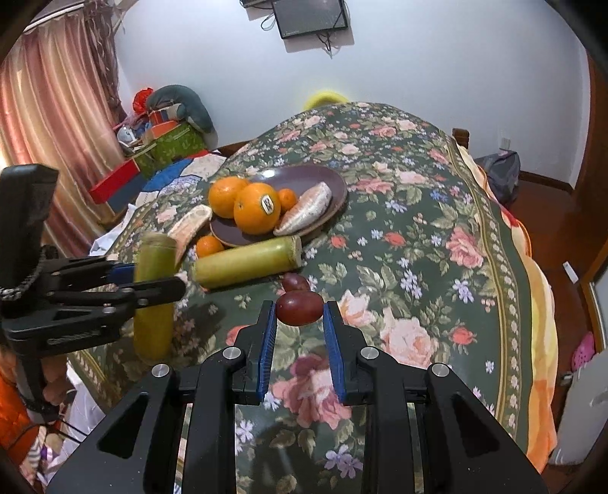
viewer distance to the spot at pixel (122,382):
15.7 centimeters
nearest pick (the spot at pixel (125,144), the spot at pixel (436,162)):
The spot at pixel (436,162)
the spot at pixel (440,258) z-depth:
22.3 centimeters
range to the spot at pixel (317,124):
54.6 centimeters
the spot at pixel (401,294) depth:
19.0 centimeters
